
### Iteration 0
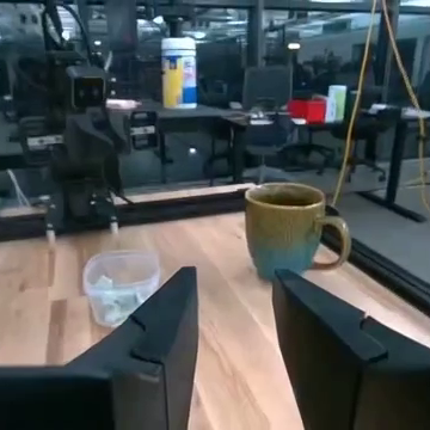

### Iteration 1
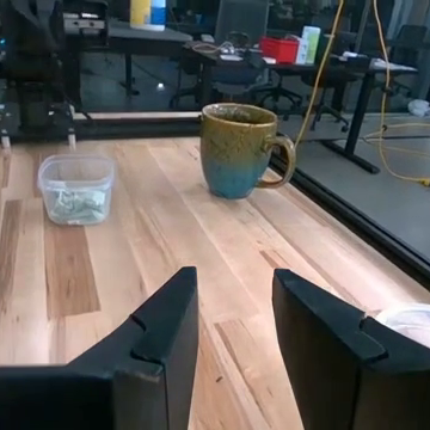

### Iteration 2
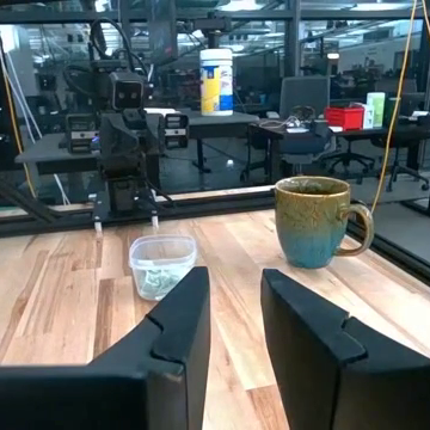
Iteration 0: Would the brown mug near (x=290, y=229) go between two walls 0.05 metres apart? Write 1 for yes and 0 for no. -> 0
